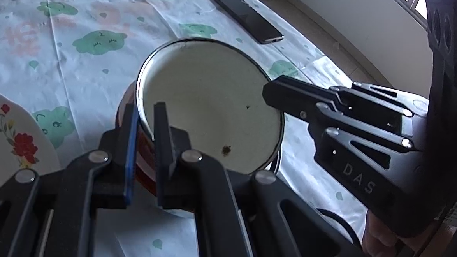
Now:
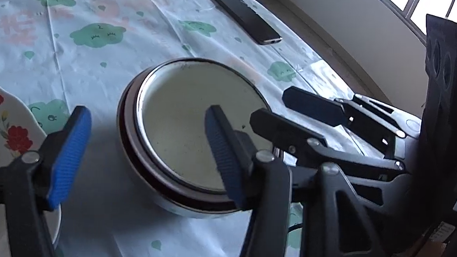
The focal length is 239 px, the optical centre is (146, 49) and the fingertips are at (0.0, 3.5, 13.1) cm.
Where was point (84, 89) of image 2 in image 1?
[87, 96]
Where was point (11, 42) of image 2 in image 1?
[16, 53]
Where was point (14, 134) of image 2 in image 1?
[20, 141]
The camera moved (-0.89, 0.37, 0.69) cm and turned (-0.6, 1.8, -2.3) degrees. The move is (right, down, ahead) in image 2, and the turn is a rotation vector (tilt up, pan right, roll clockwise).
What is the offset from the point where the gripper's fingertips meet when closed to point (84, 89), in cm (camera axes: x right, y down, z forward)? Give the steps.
In image 1: (87, 96)
Lens distortion: small
Without the rotation = (87, 96) rotated by (0.6, -1.8, 2.3) degrees = (77, 91)
Shift in x = 77 − 84 = -7 px, too small to triangulate
Depth ≈ 23.0 cm
Right of the camera ≈ -6.2 cm
Down from the camera ≈ 4.0 cm
Offset = (right, down, depth) − fingertips = (-6.2, 4.0, 23.0) − (0.0, 3.5, 13.1) = (-6.2, 0.5, 9.9) cm
Between the fingers? no
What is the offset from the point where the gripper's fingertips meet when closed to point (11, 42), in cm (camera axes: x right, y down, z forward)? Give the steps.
In image 1: (16, 53)
Lens distortion: too large to triangulate
Depth ≈ 25.5 cm
Right of the camera ≈ -16.3 cm
Down from the camera ≈ -0.9 cm
Offset = (right, down, depth) − fingertips = (-16.3, -0.9, 25.5) − (0.0, 3.5, 13.1) = (-16.3, -4.4, 12.4) cm
Between the fingers? no
